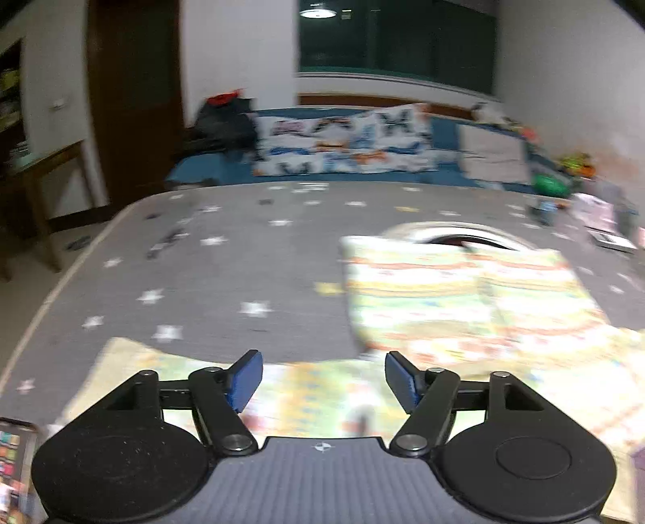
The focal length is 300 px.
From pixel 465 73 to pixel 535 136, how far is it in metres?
0.961

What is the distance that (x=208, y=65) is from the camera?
4.754ft

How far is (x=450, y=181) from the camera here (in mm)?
1623

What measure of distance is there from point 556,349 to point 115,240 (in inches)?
23.26

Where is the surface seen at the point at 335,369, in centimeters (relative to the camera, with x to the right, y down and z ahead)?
(0.8, 6.4, 21.3)

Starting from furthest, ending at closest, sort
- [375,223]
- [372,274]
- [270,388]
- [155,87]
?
[155,87]
[375,223]
[372,274]
[270,388]

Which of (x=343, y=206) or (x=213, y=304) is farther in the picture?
(x=343, y=206)

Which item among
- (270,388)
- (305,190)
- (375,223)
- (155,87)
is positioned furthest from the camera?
(155,87)

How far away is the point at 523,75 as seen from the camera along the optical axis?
5.729 ft

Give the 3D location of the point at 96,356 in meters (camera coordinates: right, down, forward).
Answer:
(-0.209, 0.068, 0.209)

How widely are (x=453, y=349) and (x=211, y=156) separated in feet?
4.366

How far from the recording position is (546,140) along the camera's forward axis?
5.726ft

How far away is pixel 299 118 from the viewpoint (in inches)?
63.81

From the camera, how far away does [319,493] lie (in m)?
0.046

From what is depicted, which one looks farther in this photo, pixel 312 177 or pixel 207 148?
pixel 312 177

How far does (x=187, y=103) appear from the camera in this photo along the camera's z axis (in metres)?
1.581

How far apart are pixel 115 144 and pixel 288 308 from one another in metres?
2.281

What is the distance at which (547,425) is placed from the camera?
5.4 centimetres

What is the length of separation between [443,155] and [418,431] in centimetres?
213.2

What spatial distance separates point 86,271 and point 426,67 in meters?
2.957

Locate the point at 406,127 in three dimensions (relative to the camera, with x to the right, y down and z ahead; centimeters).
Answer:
(51.7, -98.1, 166.3)

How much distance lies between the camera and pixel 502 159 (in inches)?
68.51

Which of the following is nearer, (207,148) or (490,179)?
(207,148)
